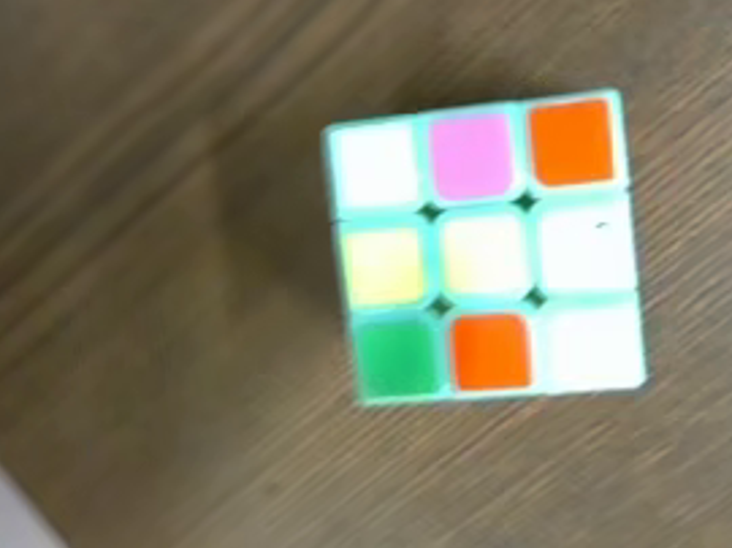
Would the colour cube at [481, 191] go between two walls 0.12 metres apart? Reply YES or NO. YES
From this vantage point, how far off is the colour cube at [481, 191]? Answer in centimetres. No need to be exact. Approx. 17 centimetres
